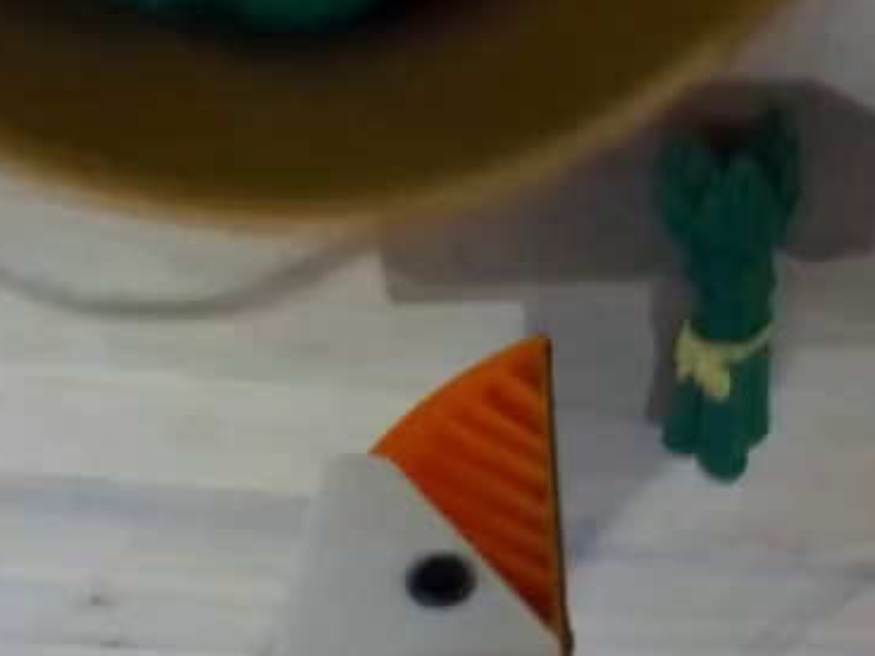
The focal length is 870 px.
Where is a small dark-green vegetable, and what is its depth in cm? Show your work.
Position in the image: (721, 316)
Opposite edges: (728, 125), (728, 480)
Size in the image = 480 − 125 = 355 px
Actual size ≈ 9.6 cm
Distance = focal length × actual size ÷ size in the image = 870 × 9.6 ÷ 355 = 23.5 cm
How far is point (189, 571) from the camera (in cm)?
28.8
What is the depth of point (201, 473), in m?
0.27
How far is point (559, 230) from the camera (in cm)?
22.8
